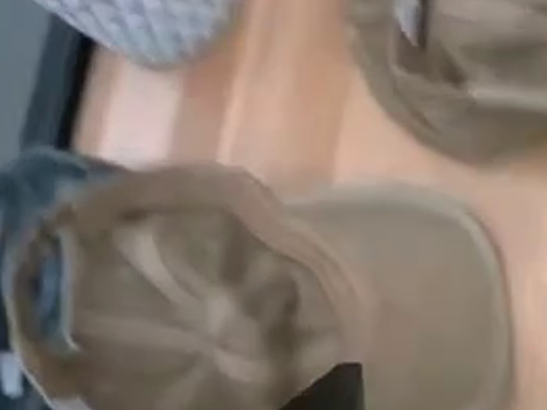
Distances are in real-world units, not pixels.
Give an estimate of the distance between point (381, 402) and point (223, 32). Straight line: 30 cm.
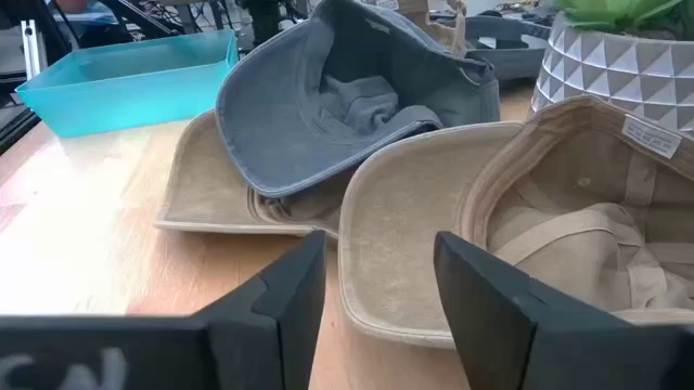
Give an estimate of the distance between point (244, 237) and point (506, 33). Straight line: 47 cm.
